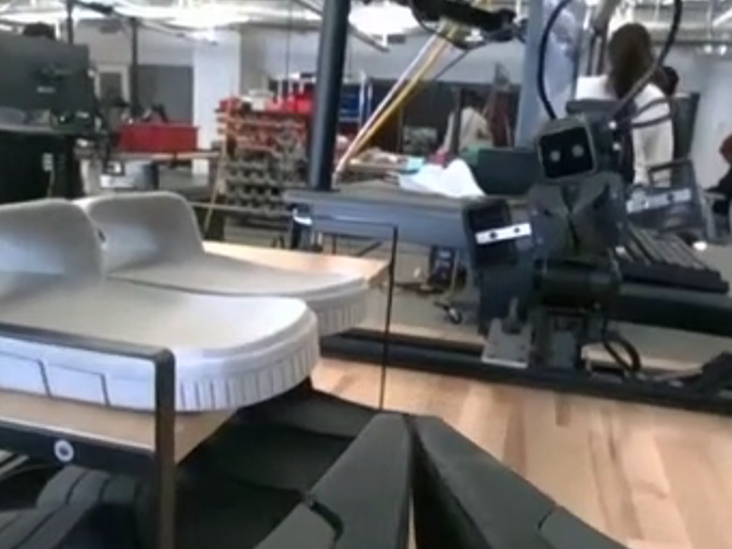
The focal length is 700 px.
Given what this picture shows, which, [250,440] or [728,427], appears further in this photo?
[728,427]

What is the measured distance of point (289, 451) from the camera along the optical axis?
40.3cm

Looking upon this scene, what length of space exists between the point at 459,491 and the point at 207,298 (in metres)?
0.263

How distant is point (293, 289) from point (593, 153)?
1.007ft

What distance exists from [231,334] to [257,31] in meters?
4.325

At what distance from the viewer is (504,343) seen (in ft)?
2.437

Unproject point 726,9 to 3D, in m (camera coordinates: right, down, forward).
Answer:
(1.899, -1.391, 3.807)

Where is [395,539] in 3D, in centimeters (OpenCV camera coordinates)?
(0.3, 2.5, 6.5)

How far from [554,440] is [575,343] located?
15.9 centimetres

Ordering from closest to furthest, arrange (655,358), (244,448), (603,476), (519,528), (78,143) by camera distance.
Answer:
(519,528)
(244,448)
(603,476)
(655,358)
(78,143)

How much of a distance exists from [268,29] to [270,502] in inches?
167.10

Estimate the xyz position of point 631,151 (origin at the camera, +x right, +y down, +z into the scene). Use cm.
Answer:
(22.2, -10.2, 59.6)

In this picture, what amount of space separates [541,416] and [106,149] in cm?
386.0

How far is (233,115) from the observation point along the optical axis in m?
4.003

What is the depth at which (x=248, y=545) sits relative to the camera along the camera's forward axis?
12.65 inches

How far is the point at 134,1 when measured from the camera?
167.86 inches

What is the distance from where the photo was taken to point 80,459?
237 mm

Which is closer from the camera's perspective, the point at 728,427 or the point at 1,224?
the point at 1,224

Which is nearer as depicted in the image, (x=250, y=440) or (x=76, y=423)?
(x=76, y=423)

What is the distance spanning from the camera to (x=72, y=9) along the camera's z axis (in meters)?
4.223

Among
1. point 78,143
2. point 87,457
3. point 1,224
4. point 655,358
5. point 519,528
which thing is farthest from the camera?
point 78,143

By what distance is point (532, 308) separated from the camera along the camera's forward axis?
73.2 centimetres

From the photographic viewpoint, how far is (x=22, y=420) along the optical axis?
242 mm
